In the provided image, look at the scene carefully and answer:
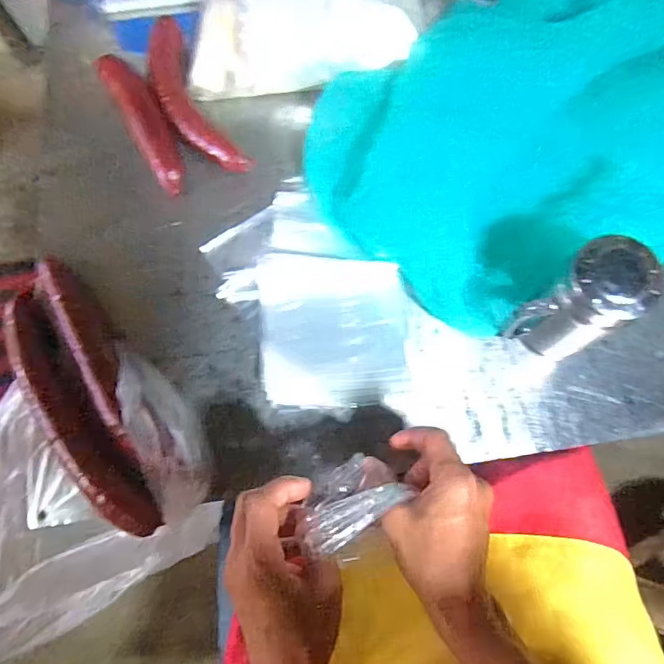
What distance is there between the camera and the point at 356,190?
549mm

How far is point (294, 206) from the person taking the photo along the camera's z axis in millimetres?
569

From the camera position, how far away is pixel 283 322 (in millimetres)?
536

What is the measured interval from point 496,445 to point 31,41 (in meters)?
1.533

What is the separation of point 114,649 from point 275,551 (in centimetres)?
111.9

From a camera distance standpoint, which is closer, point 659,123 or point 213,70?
point 659,123

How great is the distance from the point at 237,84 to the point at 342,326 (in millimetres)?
339

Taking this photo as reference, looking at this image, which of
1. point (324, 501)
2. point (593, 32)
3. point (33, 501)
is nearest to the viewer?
point (324, 501)

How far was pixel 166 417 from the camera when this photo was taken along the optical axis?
1.561 feet

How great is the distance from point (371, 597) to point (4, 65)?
1784mm

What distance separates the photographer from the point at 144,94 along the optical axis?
599mm

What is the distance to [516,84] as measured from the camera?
54.8cm

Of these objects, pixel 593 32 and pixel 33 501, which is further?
pixel 593 32

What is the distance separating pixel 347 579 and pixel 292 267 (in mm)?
331

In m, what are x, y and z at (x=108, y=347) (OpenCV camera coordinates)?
(-0.240, 0.017, 0.522)

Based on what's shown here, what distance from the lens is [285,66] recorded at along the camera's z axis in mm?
601

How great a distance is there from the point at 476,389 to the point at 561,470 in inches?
4.42

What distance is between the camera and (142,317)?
1.786 ft

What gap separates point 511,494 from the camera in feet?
1.613

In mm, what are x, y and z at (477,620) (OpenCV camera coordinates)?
(97, 193, 326)

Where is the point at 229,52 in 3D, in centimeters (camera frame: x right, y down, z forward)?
(-12.5, -34.1, 59.4)

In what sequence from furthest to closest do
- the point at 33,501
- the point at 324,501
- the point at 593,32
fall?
the point at 593,32 → the point at 33,501 → the point at 324,501

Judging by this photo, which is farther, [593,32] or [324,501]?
[593,32]
